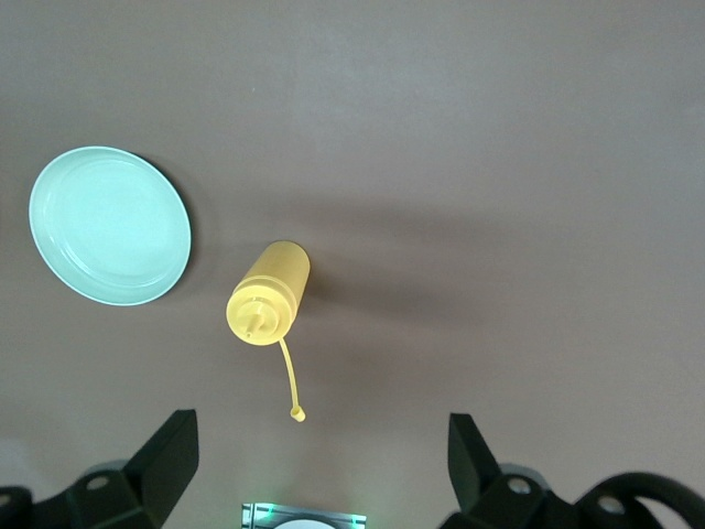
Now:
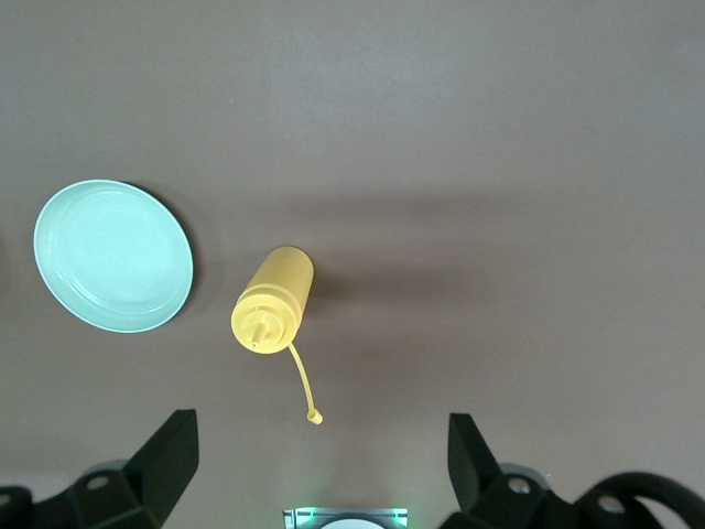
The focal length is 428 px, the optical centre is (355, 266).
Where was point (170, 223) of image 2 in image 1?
[173, 200]
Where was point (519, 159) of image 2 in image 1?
[525, 189]
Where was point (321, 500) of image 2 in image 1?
[281, 498]
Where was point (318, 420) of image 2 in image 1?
[301, 417]
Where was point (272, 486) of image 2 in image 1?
[236, 477]
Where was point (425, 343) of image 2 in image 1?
[409, 354]
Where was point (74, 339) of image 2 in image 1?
[56, 304]
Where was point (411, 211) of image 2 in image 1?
[414, 223]
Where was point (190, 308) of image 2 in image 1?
[180, 288]
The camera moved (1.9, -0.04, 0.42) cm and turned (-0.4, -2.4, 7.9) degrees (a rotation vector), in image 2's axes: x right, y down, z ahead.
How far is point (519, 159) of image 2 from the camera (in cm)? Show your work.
Match in image 1: (525, 189)
Lens distortion: small
With the camera's turn undone = (525, 189) rotated by (0.4, 2.4, -7.9) degrees = (534, 160)
Disparity in x = 534 - 519 = 15 px
Pixels from centre = 534 - 355 = 179 px
Depth = (focal length * move right - pixels from centre * move ahead) / disparity = (428 * 1.9 - 179 * 0.42) / 15 = (813.2 - 75.18) / 15 = 738.02 / 15 = 49.2 cm
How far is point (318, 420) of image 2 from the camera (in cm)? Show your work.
Match in image 1: (301, 417)
Lens distortion: small
With the camera's turn undone = (301, 417) rotated by (0.4, 2.4, -7.9) degrees = (340, 418)
Disparity in x = 340 - 318 = 22 px
Pixels from centre = 340 - 355 = -15 px
Depth = (focal length * move right - pixels from centre * move ahead) / disparity = (428 * 1.9 - (-15) * 0.42) / 22 = (813.2 - (-6.3)) / 22 = 819.5 / 22 = 37.2 cm
